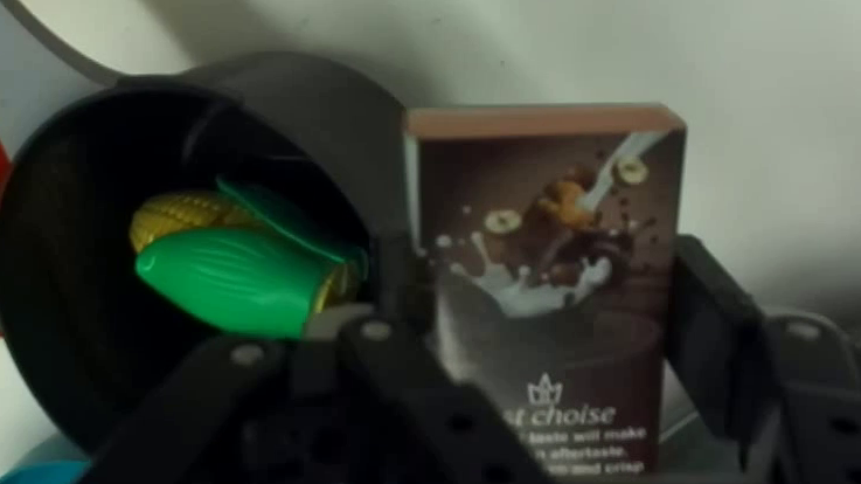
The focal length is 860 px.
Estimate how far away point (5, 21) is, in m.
0.204
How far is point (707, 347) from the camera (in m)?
0.142
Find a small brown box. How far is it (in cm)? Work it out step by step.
Position in the image: (542, 180)
Edge pixels: (437, 293), (667, 293)
Apparent size = 667 - 437 = 230 px
Real size ≈ 4.0 cm
Depth = focal length * real size / apparent size = 860 * 4.0 / 230 = 15.0 cm
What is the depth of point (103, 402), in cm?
25.1
